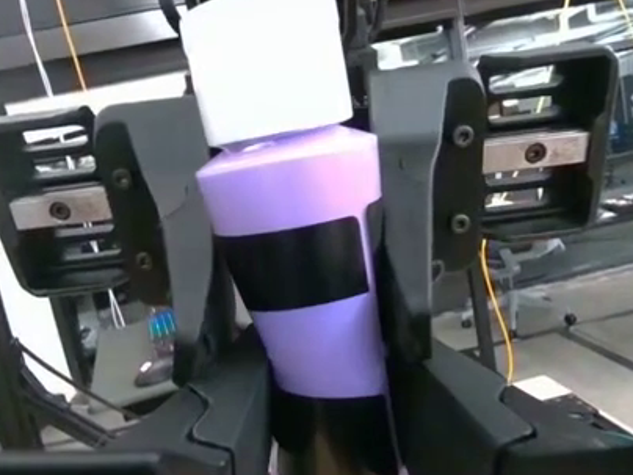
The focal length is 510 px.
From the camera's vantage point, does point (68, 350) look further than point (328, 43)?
Yes

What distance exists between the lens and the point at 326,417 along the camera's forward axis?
9.0 centimetres

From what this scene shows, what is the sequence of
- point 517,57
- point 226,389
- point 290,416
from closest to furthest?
point 226,389, point 290,416, point 517,57

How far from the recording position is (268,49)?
0.082 meters

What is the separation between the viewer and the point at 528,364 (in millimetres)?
2826

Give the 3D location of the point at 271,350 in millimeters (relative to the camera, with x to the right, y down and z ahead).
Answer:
(-8, 20, 91)

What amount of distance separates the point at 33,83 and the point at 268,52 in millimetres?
3965

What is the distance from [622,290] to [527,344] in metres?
1.060

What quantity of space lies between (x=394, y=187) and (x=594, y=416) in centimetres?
74.3

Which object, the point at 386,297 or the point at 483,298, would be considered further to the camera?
the point at 483,298

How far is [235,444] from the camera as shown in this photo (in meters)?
0.060

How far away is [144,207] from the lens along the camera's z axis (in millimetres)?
134

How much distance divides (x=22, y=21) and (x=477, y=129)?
13.189 ft

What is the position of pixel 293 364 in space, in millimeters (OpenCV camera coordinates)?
(-4, 22, 89)

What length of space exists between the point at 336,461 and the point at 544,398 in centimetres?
79.7

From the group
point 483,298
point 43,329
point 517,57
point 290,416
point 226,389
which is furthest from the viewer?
point 43,329

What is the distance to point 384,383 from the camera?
3.68 inches

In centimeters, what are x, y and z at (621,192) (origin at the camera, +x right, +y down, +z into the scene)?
(160.1, -23.8, 275.8)

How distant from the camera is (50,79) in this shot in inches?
134.29

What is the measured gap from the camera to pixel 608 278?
3926 millimetres

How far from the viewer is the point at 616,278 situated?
3.898 m

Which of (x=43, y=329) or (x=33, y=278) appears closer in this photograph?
(x=33, y=278)

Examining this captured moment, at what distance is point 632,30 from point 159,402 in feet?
14.112
